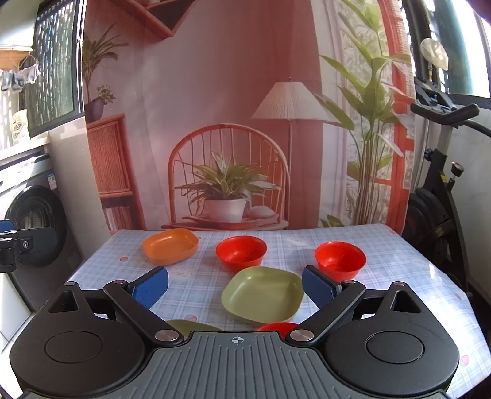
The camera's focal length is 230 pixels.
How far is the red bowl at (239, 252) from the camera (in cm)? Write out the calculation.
Physical size: about 11.3 cm
Edges: (220, 259), (266, 244)
Apparent size = sqrt((266 - 220)^2 + (259 - 244)^2) = 48 px
Distance = focal length * physical size / apparent size = 230 * 11.3 / 48 = 54.1 cm
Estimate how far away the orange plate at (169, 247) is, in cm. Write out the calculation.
Physical size: about 15.0 cm
Edges: (146, 254), (198, 237)
Apparent size = sqrt((198 - 146)^2 + (254 - 237)^2) = 55 px
Distance = focal length * physical size / apparent size = 230 * 15.0 / 55 = 62.7 cm
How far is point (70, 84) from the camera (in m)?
1.087
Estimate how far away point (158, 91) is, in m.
0.643
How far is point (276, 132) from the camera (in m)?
0.675
